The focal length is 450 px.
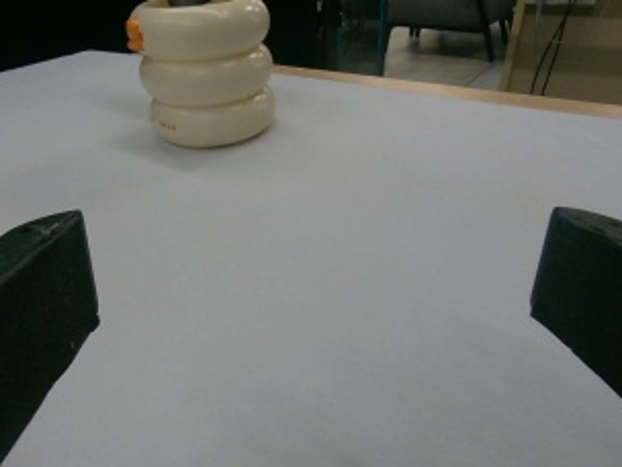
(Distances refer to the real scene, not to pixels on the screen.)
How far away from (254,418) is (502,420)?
0.082 meters

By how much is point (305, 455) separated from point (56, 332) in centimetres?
9.5

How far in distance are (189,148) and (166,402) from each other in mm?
231

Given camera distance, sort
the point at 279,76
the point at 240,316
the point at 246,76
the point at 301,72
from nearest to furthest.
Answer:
the point at 240,316 < the point at 246,76 < the point at 279,76 < the point at 301,72

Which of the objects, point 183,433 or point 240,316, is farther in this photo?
point 240,316

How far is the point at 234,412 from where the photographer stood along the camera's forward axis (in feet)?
0.504

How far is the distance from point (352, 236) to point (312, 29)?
151.0cm

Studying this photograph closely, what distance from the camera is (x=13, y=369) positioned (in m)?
0.064

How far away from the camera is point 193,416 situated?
15.2 cm

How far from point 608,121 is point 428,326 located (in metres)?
0.279

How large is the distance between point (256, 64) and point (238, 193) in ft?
0.350

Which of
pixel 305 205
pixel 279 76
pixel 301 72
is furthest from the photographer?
pixel 301 72

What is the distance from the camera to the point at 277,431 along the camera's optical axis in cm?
14.8

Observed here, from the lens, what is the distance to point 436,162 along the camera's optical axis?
1.018 ft

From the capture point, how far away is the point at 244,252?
230 mm

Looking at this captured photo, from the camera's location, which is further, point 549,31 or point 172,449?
point 549,31

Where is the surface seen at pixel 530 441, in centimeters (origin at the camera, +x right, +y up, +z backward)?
(6.9, -6.5, -14.4)

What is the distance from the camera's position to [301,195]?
0.914ft

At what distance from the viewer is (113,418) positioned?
0.499 ft

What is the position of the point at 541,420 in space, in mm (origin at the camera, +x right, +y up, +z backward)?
(75, -61, -150)

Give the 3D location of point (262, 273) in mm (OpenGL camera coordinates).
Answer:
(-24, -19, -216)

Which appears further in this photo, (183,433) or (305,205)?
(305,205)

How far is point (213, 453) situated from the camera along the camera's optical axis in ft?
0.463
